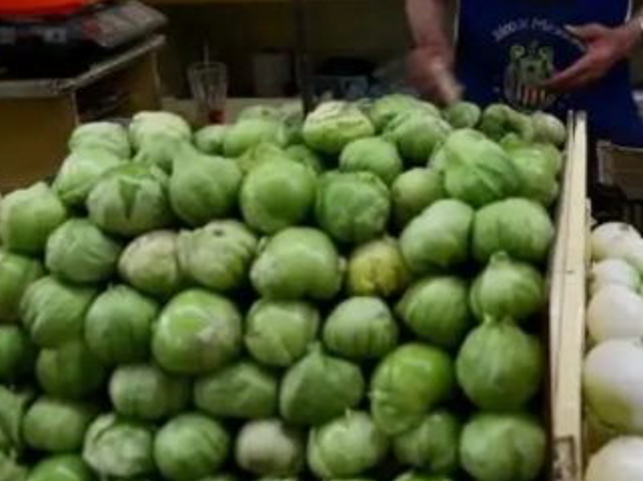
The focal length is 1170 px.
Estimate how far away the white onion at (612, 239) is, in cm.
143.7
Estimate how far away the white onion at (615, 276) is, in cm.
131.1
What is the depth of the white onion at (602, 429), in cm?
103.1
